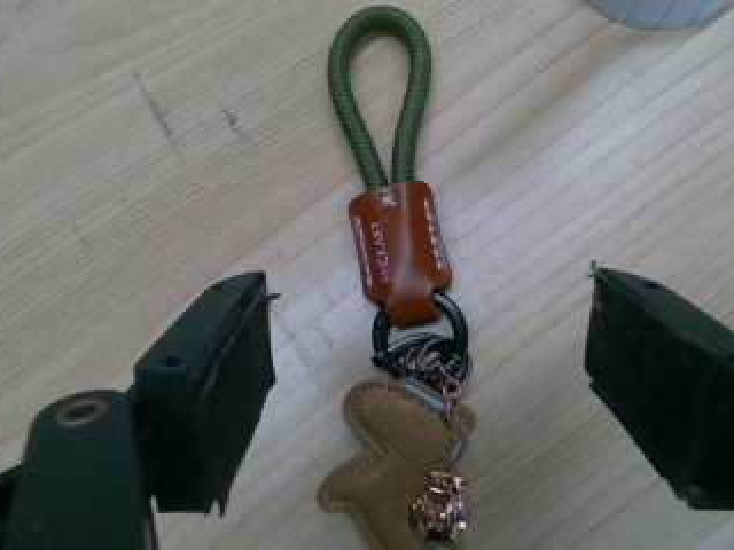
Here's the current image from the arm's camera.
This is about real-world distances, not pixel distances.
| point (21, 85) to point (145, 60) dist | 48 millimeters. |
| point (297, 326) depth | 153 millimeters. |
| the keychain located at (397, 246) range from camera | 146 millimeters. |
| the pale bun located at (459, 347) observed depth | No pale bun in this image. |
